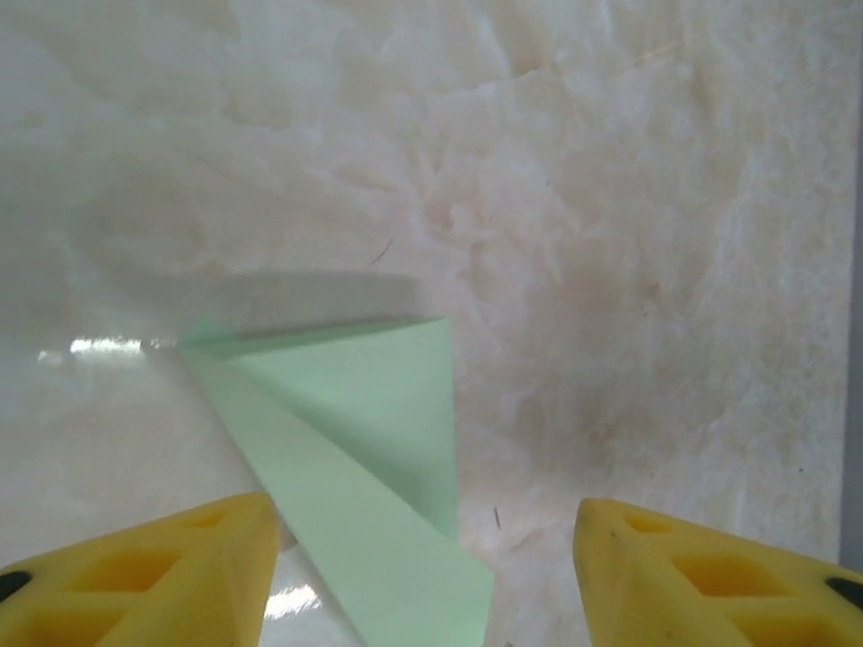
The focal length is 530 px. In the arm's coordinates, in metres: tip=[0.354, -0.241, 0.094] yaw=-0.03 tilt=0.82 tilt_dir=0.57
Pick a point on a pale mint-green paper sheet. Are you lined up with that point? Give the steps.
Pale mint-green paper sheet: pixel (337, 414)
Going straight down, the gripper lands at: (247, 439)
Offset right in the picture: about 0.010 m
Offset up in the picture: about 0.011 m
Picture right, in the arm's axes = (cos(yaw), sin(yaw)) = (cos(-0.03), sin(-0.03)) = (1.000, -0.030)
Picture up, in the arm's axes = (-sin(yaw), cos(yaw)) = (0.030, 1.000)
Move = offset right * picture right + offset up * picture up = 0.010 * (1.000, -0.030) + 0.011 * (0.030, 1.000) = (0.010, 0.011) m
New position = tip + move = (0.354, -0.241) + (0.010, 0.011) = (0.364, -0.230) m
Distance to move = sqrt(0.010^2 + 0.011^2) = 0.015 m
Lined up (within 0.02 m)? 0.015 < 0.02, so yes
